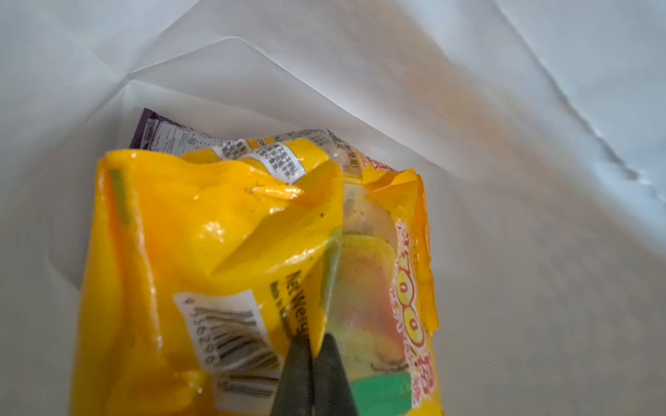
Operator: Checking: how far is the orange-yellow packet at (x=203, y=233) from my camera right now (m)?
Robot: 0.100 m
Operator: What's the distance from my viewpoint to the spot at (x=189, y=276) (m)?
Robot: 0.097 m
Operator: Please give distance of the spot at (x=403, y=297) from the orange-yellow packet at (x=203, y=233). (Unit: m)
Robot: 0.076 m
